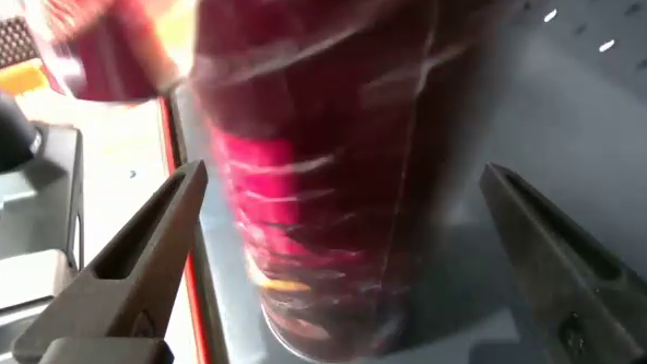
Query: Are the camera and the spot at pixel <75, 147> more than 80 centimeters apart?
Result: no
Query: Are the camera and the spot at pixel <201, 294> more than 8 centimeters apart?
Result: yes
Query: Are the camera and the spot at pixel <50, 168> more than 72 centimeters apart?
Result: no
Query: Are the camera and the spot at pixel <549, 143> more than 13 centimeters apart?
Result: yes
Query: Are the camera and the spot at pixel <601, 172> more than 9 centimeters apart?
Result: yes
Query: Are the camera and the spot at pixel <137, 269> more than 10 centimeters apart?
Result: no
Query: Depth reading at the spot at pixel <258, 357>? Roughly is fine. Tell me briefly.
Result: 16 centimeters.
